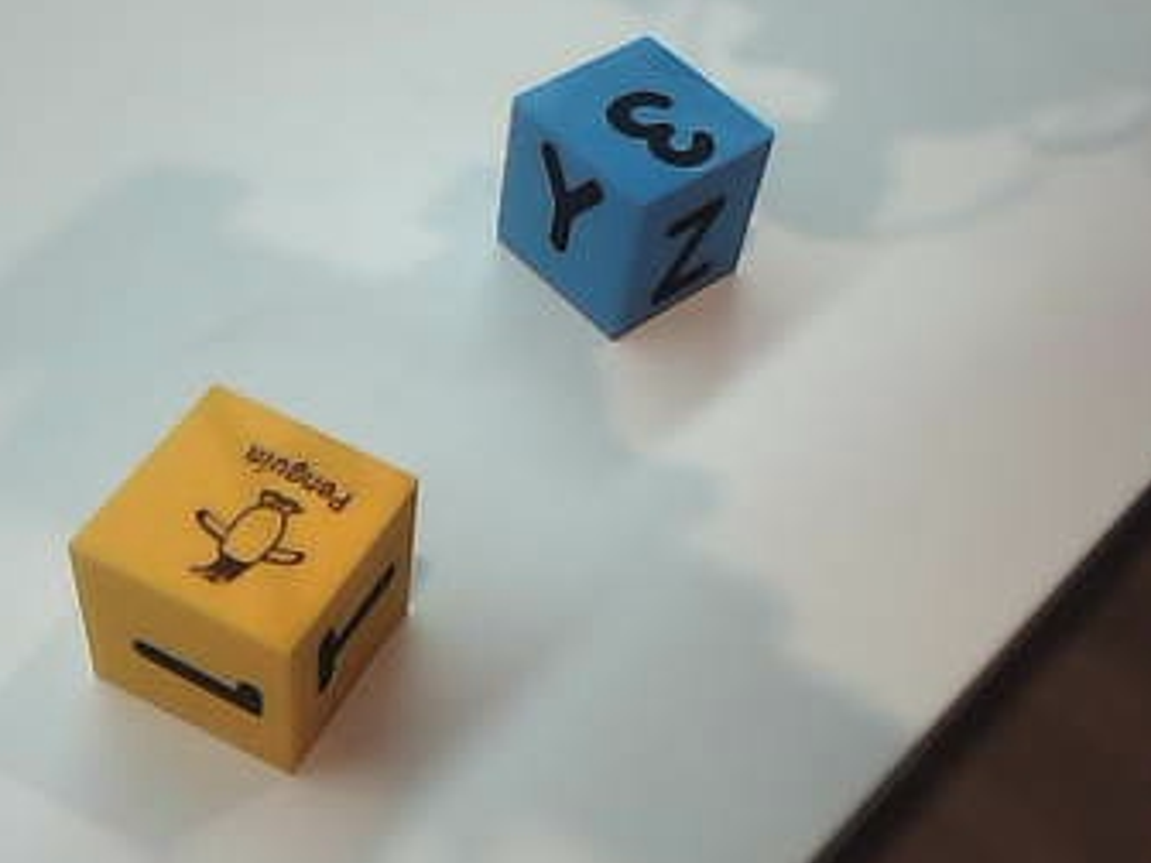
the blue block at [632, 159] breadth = 7.7 centimetres
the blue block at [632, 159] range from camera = 39.6 centimetres
